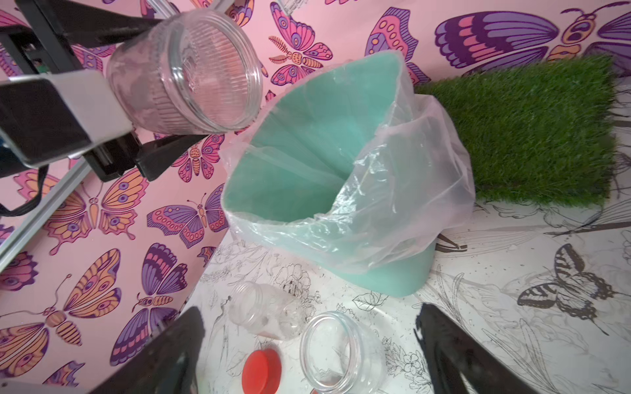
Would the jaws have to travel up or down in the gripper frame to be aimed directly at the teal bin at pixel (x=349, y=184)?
Up.
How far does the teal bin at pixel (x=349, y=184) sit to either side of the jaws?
2.6 centimeters right.
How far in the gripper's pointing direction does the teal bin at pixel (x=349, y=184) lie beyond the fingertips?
7.9 centimeters.
